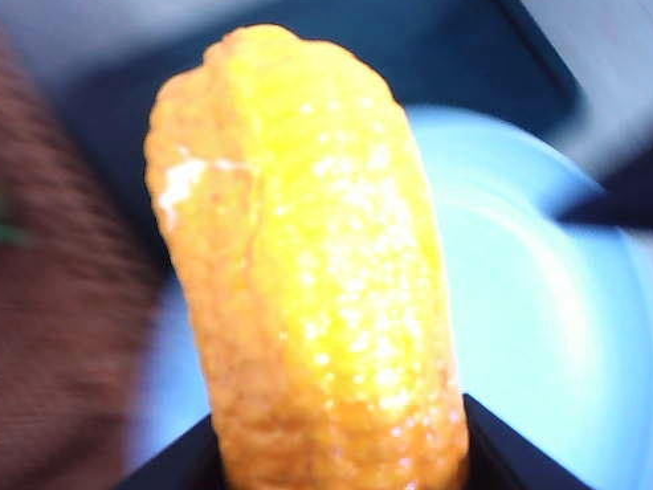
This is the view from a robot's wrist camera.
The distance between the camera and point (229, 408) comes out to 9.1 cm.
The depth of point (212, 192) is 9.0 cm.
In camera coordinates, point (425, 81) has a depth of 36.1 cm.
The distance between the camera and point (306, 47) comes out to 9.8 cm.
